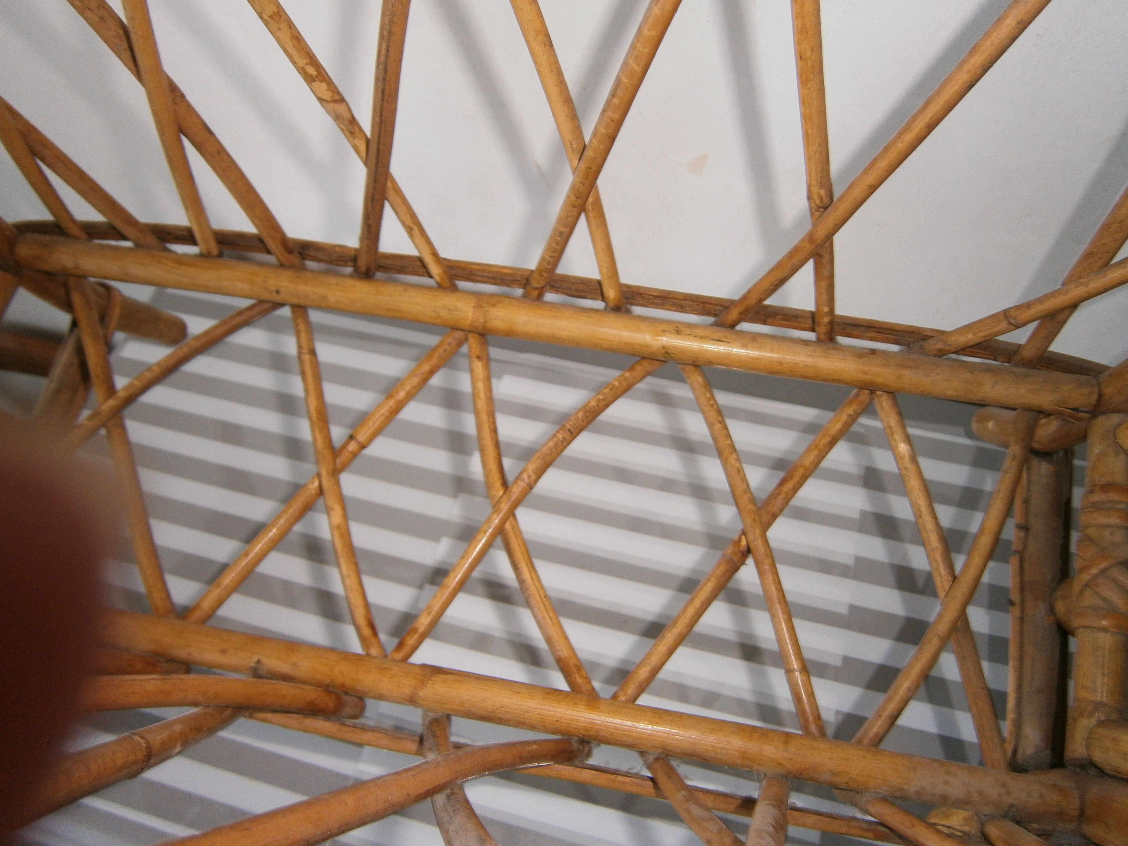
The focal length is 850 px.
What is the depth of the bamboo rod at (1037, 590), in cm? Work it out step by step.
Opposite edges: (1043, 453), (1035, 770)
Actual size ≈ 21.0 cm
Apparent size = sqrt((1043 - 1035)^2 + (770 - 453)^2) = 317 px
Distance = focal length * actual size / apparent size = 850 * 21.0 / 317 = 56.3 cm
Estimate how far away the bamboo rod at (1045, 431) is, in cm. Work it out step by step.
Opposite edges: (971, 423), (1086, 438)
Actual size ≈ 8.2 cm
Apparent size = sqrt((1086 - 971)^2 + (438 - 423)^2) = 116 px
Distance = focal length * actual size / apparent size = 850 * 8.2 / 116 = 60.1 cm
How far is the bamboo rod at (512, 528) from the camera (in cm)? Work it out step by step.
Opposite edges: (468, 336), (580, 692)
Actual size ≈ 25.7 cm
Apparent size = sqrt((580 - 468)^2 + (692 - 336)^2) = 373 px
Distance = focal length * actual size / apparent size = 850 * 25.7 / 373 = 58.6 cm
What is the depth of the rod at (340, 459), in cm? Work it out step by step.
Opposite edges: (460, 331), (191, 621)
Actual size ≈ 28.2 cm
Apparent size = sqrt((460 - 191)^2 + (621 - 331)^2) = 396 px
Distance = focal length * actual size / apparent size = 850 * 28.2 / 396 = 60.5 cm
